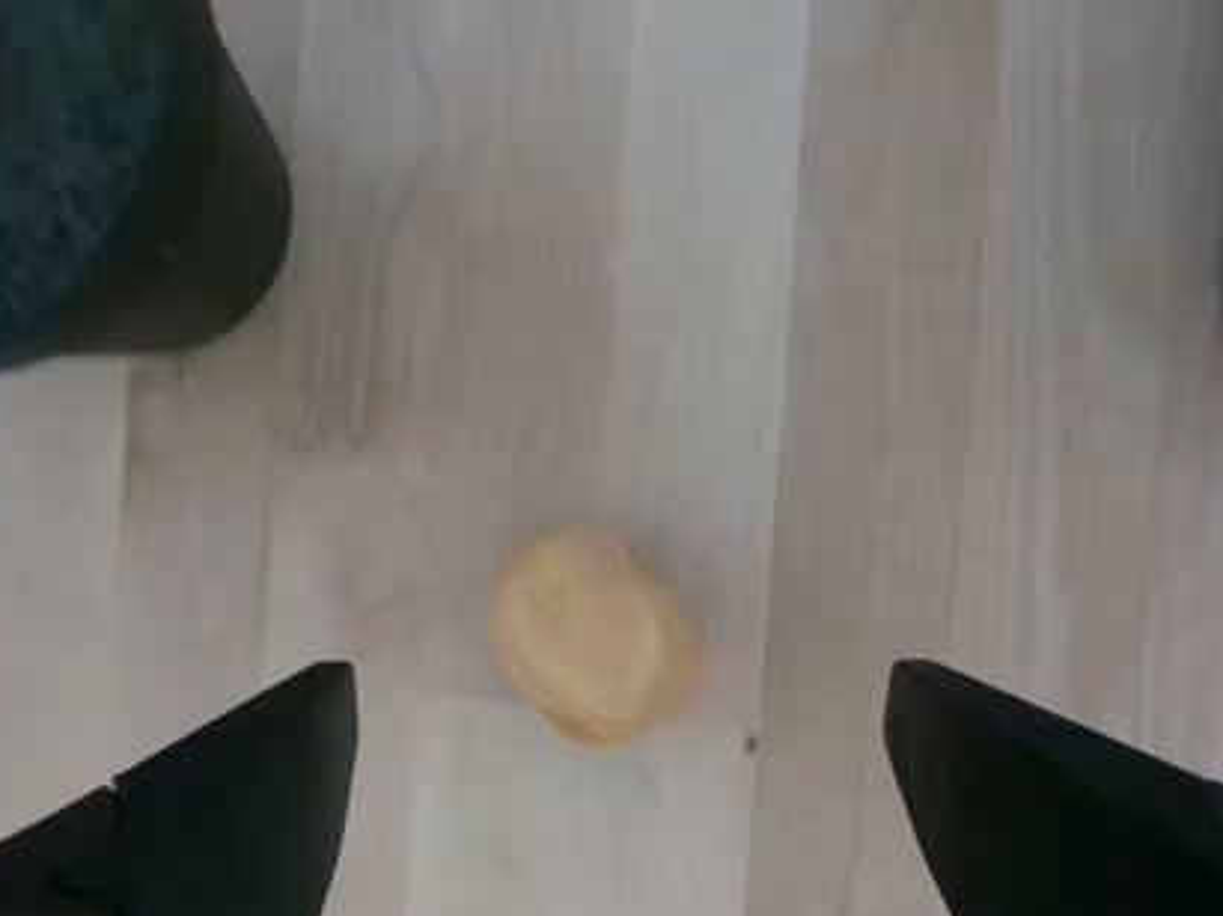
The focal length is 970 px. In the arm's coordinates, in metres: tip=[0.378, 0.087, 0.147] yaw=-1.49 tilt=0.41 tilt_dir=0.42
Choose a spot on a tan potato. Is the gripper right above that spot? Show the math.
Tan potato: pixel (599, 649)
Spot straight below the gripper: (660, 645)
Offset right in the image ≈ -0.014 m
Offset up in the image ≈ -0.001 m
Image right, in the arm's axes = (cos(yaw), sin(yaw)) = (cos(-1.49), sin(-1.49)) = (0.081, -0.997)
Image up, in the arm's axes = (-sin(yaw), cos(yaw)) = (0.997, 0.081)
Move = offset right * image right + offset up * image up = -0.014 * (0.081, -0.997) + (-0.001) * (0.997, 0.081) = (-0.002, 0.014) m
Target = tip + move = (0.378, 0.087) + (-0.002, 0.014) = (0.376, 0.101) m
Distance to move = sqrt((-0.002)^2 + 0.014^2) = 0.014 m
Lined up (within 0.02 m)? 0.014 < 0.02, so yes
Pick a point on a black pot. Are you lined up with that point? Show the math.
Black pot: pixel (174, 272)
Spot straight below the gripper: (660, 645)
Offset right in the image ≈ -0.102 m
Offset up in the image ≈ 0.081 m
Image right, in the arm's axes = (cos(yaw), sin(yaw)) = (cos(-1.49), sin(-1.49)) = (0.081, -0.997)
Image up, in the arm's axes = (-sin(yaw), cos(yaw)) = (0.997, 0.081)
Move = offset right * image right + offset up * image up = -0.102 * (0.081, -0.997) + 0.081 * (0.997, 0.081) = (0.072, 0.108) m
Target = tip + move = (0.378, 0.087) + (0.072, 0.108) = (0.450, 0.195) m
Distance to move = sqrt(0.072^2 + 0.108^2) = 0.130 m
Lined up (within 0.02 m)? 0.130 >= 0.02, so no
